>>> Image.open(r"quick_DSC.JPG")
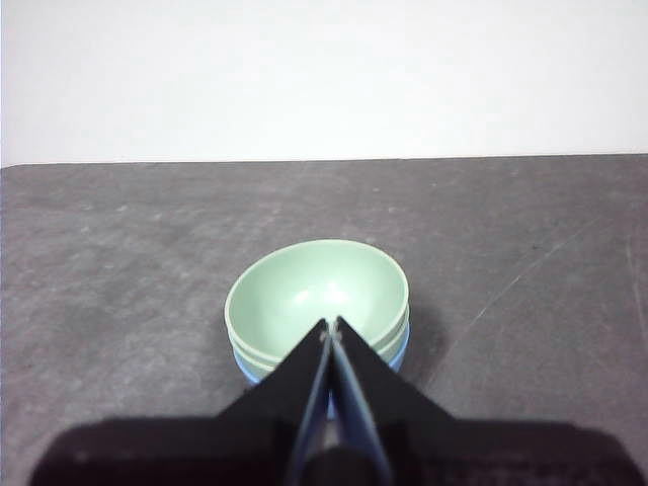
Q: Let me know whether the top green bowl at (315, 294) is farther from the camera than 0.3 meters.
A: yes
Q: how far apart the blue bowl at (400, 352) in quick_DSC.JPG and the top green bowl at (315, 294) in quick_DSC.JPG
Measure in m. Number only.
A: 0.109
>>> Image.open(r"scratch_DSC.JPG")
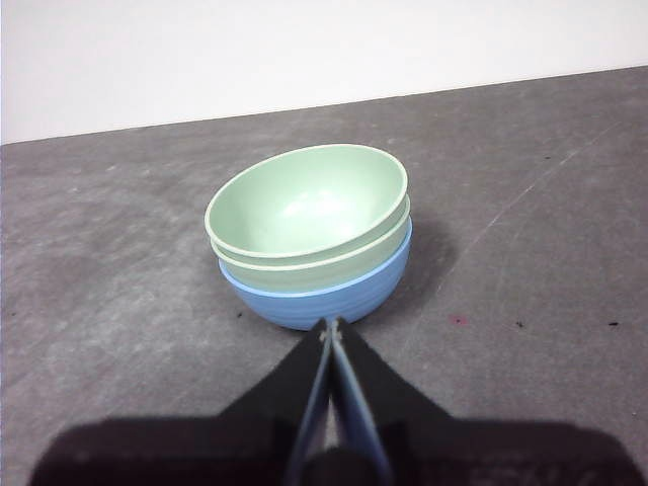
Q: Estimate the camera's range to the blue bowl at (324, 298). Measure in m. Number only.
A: 0.267
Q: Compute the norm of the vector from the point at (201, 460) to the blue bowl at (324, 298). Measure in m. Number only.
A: 0.215
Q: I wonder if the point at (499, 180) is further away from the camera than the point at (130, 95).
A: no
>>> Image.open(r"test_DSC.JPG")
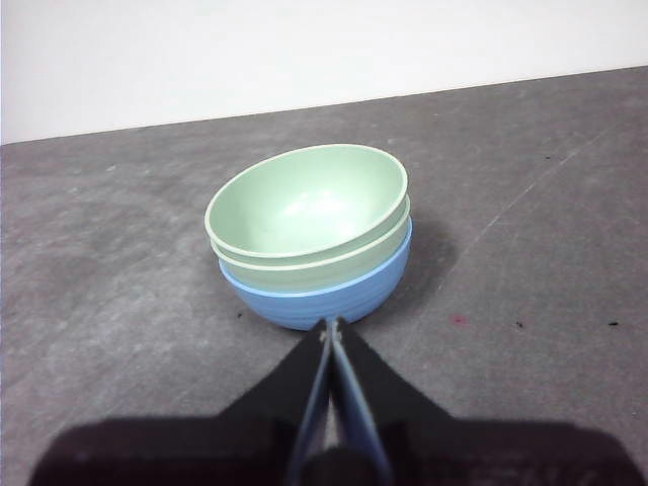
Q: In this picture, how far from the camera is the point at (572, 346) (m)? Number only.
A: 0.268
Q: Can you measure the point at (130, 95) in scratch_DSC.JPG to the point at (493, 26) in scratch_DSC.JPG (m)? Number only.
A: 0.613
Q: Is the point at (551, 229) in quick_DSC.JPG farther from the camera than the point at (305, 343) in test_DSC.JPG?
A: yes
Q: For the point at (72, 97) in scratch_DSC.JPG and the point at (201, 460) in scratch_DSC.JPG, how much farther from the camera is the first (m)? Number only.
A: 0.788
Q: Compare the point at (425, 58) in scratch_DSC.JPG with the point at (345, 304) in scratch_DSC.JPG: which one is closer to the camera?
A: point at (345, 304) in scratch_DSC.JPG
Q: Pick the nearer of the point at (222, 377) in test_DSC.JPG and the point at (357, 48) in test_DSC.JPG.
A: point at (222, 377) in test_DSC.JPG
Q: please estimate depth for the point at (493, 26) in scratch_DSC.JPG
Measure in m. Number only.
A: 0.649
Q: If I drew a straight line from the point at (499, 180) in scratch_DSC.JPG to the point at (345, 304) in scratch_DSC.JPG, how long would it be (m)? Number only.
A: 0.248
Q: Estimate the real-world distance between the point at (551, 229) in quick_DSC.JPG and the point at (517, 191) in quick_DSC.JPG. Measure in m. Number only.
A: 0.101
